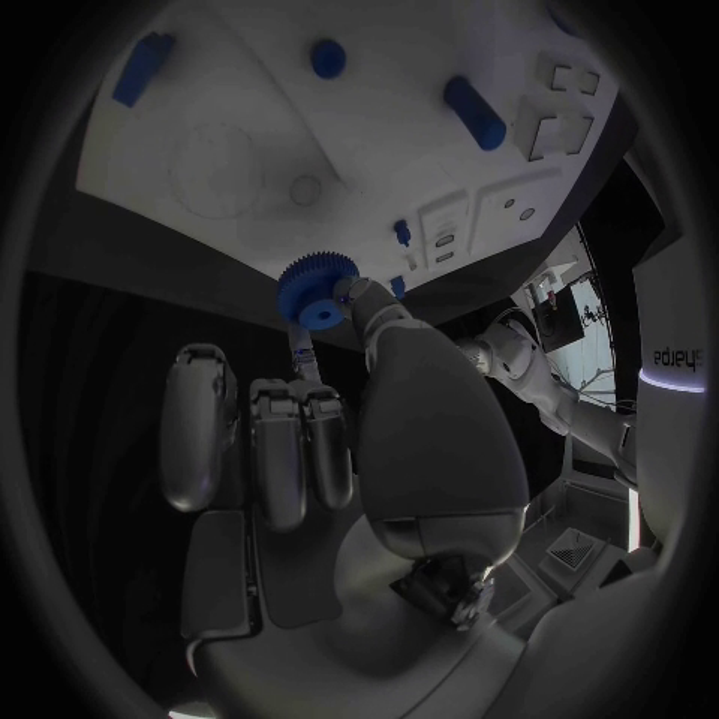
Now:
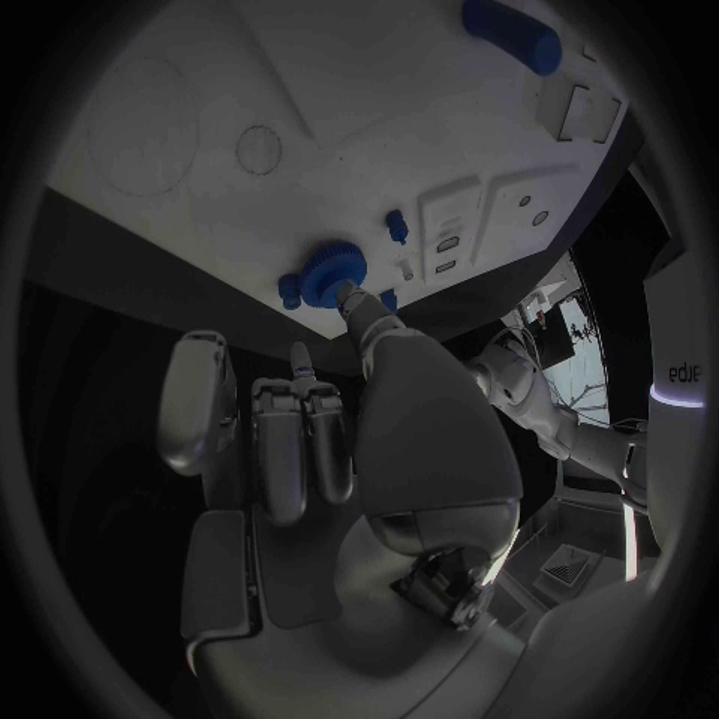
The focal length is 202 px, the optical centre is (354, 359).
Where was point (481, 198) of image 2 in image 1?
[470, 205]
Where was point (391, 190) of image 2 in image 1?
[397, 208]
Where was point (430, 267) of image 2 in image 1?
[431, 258]
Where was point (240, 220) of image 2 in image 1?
[288, 234]
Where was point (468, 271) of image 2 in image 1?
[465, 259]
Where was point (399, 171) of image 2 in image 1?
[402, 195]
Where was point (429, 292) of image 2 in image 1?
[433, 277]
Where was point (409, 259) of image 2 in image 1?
[413, 254]
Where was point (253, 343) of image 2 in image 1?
[285, 324]
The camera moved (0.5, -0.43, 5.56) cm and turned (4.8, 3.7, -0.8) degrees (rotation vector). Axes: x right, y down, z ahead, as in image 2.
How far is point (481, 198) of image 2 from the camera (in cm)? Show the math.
Match in image 1: (470, 205)
Lens distortion: too large to triangulate
Depth by eye ≈ 13.0 cm
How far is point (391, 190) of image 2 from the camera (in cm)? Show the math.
Match in image 1: (397, 208)
Lens distortion: too large to triangulate
Depth by eye ≈ 11.7 cm
